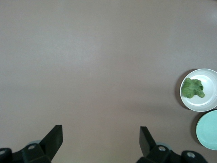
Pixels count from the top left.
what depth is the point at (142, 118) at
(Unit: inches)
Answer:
25.1 in.
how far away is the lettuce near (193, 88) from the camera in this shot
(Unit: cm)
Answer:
58.5 cm.
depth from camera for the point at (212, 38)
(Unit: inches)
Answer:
23.0 in.
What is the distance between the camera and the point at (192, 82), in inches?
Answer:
23.0 in.
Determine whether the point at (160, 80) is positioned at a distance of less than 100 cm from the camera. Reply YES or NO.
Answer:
YES.
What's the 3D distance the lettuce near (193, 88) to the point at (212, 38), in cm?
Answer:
24.1 cm.
